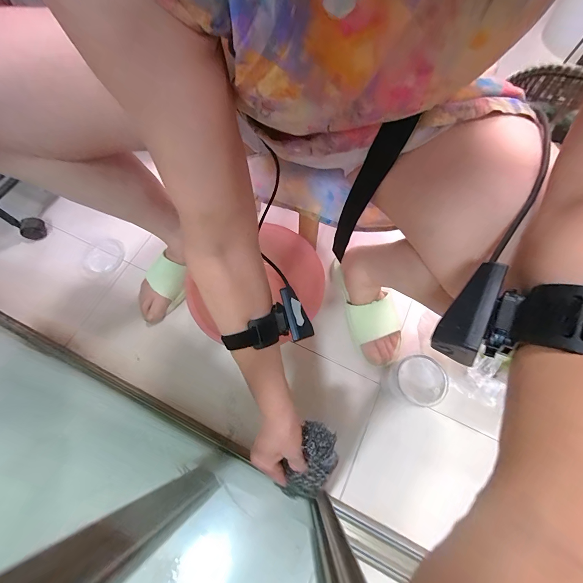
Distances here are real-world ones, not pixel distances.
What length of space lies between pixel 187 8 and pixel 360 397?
1.900ft

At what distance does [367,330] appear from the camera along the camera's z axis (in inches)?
22.84

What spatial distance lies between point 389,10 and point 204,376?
0.592 meters

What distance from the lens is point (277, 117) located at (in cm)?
23.8

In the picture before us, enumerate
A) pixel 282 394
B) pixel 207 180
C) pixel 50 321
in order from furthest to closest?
pixel 50 321
pixel 282 394
pixel 207 180

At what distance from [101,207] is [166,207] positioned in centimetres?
10.8

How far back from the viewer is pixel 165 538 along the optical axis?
553 millimetres

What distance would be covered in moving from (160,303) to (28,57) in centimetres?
40.1

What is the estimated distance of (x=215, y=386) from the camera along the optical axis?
597mm

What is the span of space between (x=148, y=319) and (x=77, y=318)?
0.534 feet

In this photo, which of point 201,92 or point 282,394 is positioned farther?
point 282,394

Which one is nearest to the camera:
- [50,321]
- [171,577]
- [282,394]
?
[282,394]

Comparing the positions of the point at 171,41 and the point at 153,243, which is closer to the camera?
the point at 171,41

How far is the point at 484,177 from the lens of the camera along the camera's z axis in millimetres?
281

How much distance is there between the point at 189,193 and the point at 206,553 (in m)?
0.658

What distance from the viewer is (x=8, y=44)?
11.88 inches

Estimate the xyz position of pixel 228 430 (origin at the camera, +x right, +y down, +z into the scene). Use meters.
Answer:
(-0.116, 0.255, 0.555)

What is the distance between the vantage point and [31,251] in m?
0.685

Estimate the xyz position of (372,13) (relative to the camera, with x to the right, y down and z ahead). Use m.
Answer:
(0.042, -0.146, 0.159)

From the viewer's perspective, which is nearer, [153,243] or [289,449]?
[289,449]

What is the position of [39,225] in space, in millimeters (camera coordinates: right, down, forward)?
(-572, -150, 689)

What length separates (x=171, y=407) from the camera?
1.889 ft

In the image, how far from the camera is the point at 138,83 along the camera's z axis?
6.67 inches
